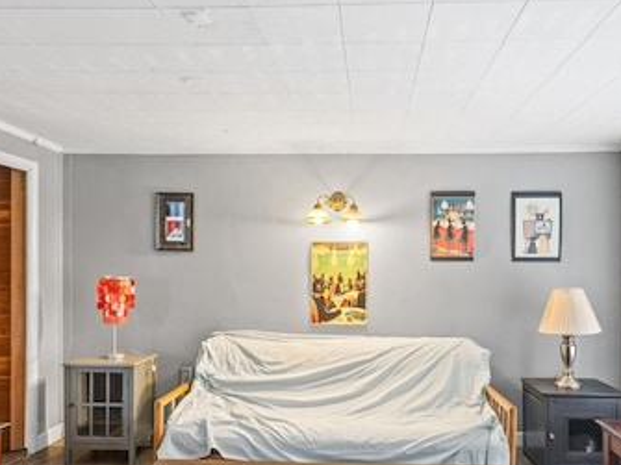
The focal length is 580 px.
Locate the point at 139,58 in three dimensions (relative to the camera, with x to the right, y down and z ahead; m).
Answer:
(-0.82, -0.84, 3.04)

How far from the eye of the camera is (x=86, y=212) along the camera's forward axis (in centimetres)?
519

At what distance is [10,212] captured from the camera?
4.73 meters

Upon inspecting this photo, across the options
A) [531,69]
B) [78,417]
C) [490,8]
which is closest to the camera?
[490,8]

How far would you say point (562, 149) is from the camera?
4.80 meters

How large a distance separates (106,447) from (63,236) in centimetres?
187

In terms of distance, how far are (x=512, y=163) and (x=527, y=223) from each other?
0.51m

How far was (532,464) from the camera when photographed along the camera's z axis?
4174 millimetres

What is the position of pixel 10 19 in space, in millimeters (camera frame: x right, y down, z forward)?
(-1242, -872, 2637)

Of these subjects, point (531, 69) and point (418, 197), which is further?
point (418, 197)

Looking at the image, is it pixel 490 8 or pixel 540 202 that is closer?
pixel 490 8

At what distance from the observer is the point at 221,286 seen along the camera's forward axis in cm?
502

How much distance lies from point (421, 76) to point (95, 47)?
1.62 meters

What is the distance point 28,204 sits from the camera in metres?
4.77

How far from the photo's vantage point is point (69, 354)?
5100mm

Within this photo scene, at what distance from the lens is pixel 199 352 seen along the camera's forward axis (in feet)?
16.0

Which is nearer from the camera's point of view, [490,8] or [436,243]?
[490,8]

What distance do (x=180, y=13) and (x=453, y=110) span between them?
192cm

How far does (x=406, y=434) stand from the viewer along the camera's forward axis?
11.8 feet

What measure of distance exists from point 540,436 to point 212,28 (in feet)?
11.3

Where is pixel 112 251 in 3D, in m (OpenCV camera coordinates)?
(-1.68, 0.18, 5.13)

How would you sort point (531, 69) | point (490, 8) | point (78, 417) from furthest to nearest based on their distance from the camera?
point (78, 417) > point (531, 69) > point (490, 8)

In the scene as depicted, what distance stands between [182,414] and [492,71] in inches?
112
